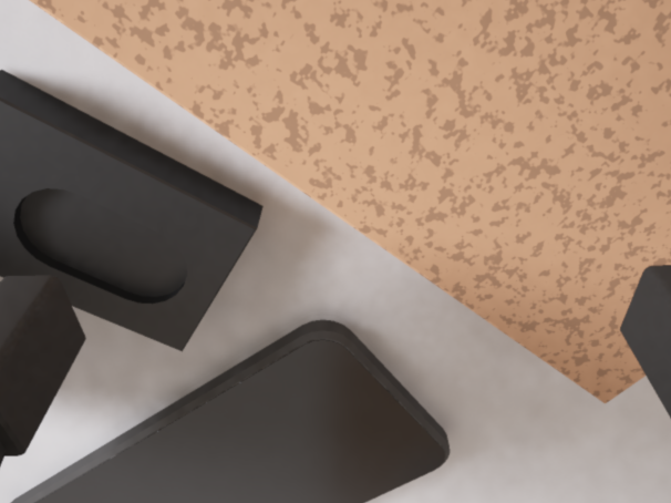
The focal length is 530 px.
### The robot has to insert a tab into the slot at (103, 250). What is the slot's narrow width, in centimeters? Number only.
2.3

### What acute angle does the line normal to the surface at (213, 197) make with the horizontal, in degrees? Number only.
0

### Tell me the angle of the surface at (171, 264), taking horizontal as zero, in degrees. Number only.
0

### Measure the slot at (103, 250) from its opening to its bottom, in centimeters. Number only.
0.3

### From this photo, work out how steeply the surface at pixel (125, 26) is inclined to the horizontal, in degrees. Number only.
0

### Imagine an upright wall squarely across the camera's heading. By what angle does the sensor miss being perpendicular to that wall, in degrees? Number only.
31

